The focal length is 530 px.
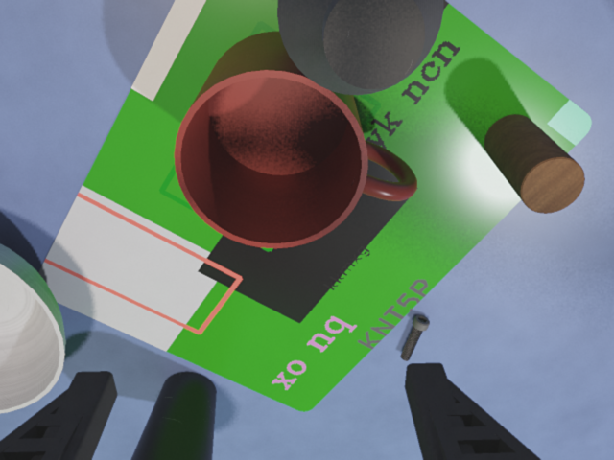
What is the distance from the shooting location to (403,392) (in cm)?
45.2

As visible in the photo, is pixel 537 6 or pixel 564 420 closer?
pixel 537 6

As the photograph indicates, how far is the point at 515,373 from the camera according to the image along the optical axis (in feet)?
1.446

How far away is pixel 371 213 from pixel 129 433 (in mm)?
309

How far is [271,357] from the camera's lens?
430mm

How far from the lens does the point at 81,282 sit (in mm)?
390

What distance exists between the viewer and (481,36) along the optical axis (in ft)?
0.986

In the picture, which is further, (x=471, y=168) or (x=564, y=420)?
(x=564, y=420)

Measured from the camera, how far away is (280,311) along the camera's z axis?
40.5cm

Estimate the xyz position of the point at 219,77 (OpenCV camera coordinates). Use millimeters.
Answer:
(-40, -69, 238)

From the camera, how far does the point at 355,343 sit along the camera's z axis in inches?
16.62

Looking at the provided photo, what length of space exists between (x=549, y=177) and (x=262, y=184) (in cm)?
16.2

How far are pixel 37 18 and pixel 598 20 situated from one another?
1.034 feet

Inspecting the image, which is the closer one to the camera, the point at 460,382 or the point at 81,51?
the point at 81,51

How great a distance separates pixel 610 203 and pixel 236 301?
27.3cm

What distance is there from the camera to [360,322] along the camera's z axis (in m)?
0.411

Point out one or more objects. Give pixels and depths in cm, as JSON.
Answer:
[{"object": "bottle", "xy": [359, 40], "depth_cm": 15.6}, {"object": "bolt", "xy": [414, 335], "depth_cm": 40.6}, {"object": "cylinder", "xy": [533, 164], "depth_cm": 27.1}, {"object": "mug", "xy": [276, 150], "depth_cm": 33.2}, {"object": "cup", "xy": [180, 421], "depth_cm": 39.0}]

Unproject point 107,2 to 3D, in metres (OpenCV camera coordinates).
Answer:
(-0.110, -0.126, 0.291)
